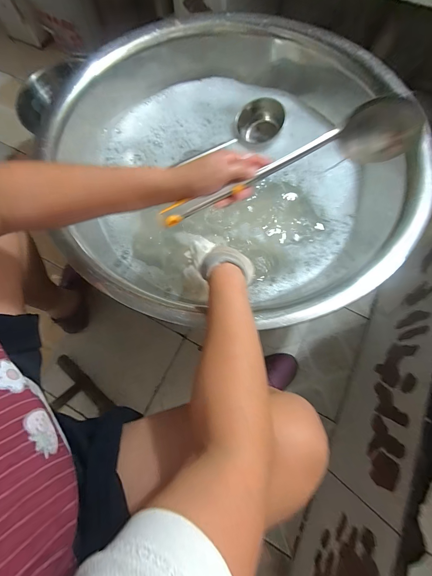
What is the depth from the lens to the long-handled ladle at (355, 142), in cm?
36.5
